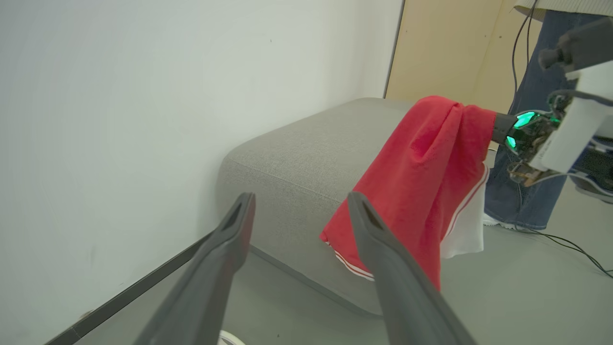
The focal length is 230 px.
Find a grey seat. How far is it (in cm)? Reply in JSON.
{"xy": [303, 163], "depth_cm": 53.2}
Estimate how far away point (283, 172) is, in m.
0.521
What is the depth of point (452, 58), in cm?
158.6
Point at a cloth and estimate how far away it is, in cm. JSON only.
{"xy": [422, 181], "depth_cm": 23.2}
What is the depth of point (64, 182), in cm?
39.2
